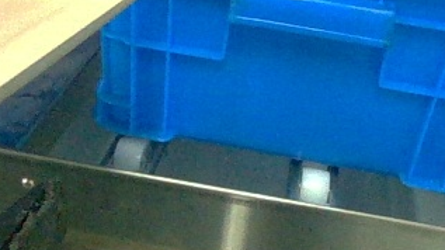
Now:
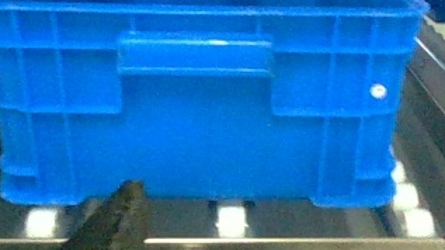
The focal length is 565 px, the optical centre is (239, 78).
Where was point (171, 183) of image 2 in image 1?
[261, 136]
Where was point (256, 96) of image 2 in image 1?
[364, 64]
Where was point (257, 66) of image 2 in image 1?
[374, 35]
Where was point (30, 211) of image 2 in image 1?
[119, 140]
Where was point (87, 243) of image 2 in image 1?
on the gripper
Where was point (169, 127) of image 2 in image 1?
[269, 81]
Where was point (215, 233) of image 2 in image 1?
[295, 192]
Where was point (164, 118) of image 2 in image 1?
[266, 72]
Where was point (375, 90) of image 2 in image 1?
out of view
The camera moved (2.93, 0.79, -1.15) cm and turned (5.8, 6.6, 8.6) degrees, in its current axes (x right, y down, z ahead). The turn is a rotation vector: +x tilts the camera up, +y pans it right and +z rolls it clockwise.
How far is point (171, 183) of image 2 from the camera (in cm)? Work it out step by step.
Match in image 1: (261, 136)
Lens distortion: small
Corrected for the turn = (261, 136) rotated by (-5.8, -6.6, -8.6) degrees = (209, 195)
Parallax in x = 209 - 171 = 38 px
Pixels from centre = 209 - 239 = -30 px
Depth = (focal length * move right - pixels from centre * move ahead) / parallax = (565 * 2.93 - (-30) * (-1.15)) / 38 = (1655.45 - 34.5) / 38 = 1620.95 / 38 = 42.7 cm
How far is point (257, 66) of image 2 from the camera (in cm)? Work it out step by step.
Match in image 1: (374, 35)
Lens distortion: small
Corrected for the turn = (374, 35) rotated by (-5.8, -6.6, -8.6) degrees = (303, 78)
Parallax in x = 303 - 257 = 46 px
Pixels from centre = 303 - 239 = 64 px
Depth = (focal length * move right - pixels from centre * move ahead) / parallax = (565 * 2.93 - 64 * (-1.15)) / 46 = (1655.45 - (-73.6)) / 46 = 1729.05 / 46 = 37.6 cm
